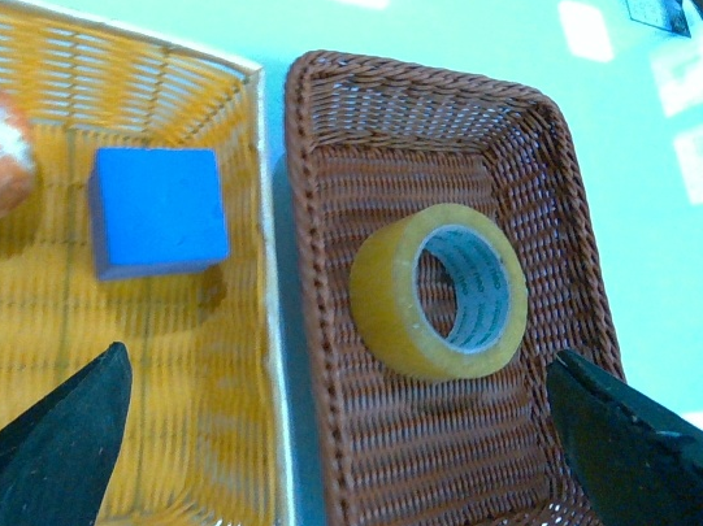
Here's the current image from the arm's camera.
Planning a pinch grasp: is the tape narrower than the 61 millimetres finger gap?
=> nope
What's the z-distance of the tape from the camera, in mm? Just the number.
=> 355
